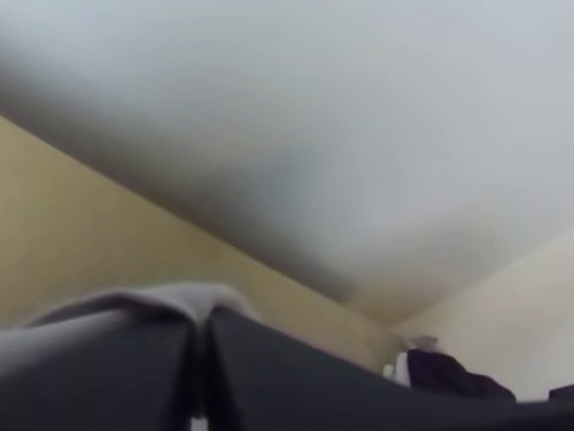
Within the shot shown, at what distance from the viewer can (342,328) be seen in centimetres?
60.0

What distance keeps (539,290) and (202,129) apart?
106.1 cm

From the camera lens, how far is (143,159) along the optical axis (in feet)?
2.102

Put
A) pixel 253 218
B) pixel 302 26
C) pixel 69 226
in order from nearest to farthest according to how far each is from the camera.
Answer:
pixel 69 226 → pixel 302 26 → pixel 253 218

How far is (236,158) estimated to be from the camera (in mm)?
674

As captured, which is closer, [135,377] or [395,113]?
[135,377]

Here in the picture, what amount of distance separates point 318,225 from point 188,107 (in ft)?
1.051

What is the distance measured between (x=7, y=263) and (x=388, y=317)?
104.5 cm

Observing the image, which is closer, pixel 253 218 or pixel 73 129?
pixel 73 129

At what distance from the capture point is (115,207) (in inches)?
14.28

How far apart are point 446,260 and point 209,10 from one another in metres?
0.729

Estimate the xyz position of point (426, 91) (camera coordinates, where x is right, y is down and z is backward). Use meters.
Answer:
(0.177, -0.150, -0.657)

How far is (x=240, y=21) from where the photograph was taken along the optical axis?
51.6 centimetres

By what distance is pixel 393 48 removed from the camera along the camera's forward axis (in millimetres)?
589

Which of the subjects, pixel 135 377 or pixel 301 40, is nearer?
pixel 135 377

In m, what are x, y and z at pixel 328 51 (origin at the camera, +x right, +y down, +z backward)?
(0.048, -0.175, -0.573)

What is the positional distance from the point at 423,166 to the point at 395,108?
5.48 inches

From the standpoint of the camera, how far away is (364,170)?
0.757 metres

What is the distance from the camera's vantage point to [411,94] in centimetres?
65.5

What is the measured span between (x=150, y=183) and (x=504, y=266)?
832 mm

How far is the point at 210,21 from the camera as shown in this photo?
50.8 cm

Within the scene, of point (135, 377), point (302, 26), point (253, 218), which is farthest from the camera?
point (253, 218)

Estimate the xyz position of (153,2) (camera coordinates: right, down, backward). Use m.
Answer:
(-0.121, -0.200, -0.475)
